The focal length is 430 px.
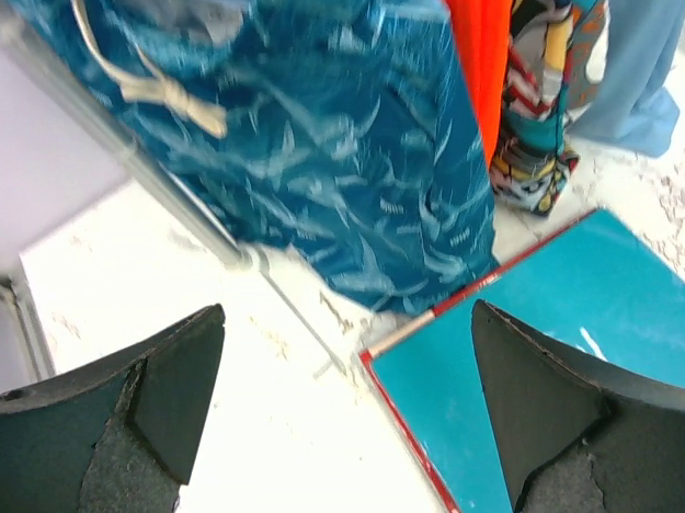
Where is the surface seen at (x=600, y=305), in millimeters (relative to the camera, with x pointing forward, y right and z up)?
(420, 257, -49)

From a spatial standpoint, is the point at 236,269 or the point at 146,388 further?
the point at 236,269

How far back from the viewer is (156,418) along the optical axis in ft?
0.322

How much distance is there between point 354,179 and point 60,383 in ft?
1.035

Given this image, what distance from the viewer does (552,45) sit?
237 mm

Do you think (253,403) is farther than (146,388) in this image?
Yes

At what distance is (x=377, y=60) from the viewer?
0.675ft

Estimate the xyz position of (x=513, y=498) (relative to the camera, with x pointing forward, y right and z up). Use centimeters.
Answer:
(11.1, 4.5, -6.4)

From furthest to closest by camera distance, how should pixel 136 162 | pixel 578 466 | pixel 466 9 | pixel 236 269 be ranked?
pixel 236 269
pixel 136 162
pixel 466 9
pixel 578 466

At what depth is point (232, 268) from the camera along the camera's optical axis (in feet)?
1.721

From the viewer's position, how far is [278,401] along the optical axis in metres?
0.485

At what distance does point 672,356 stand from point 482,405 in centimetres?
18.1

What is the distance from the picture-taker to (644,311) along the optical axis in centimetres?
40.9

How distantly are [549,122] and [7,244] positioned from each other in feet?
2.363

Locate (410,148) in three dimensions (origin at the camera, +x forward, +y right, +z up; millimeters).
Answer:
(292, 46, 73)

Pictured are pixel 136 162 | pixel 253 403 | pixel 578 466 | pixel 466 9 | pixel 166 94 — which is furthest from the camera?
pixel 253 403

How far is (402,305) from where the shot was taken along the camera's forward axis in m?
0.465

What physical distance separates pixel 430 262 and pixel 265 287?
0.244 m

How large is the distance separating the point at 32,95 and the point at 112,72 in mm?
324

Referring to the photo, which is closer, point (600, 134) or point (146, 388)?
point (146, 388)

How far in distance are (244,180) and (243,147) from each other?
54 millimetres

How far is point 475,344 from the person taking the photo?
143mm

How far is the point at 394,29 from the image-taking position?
18.5cm
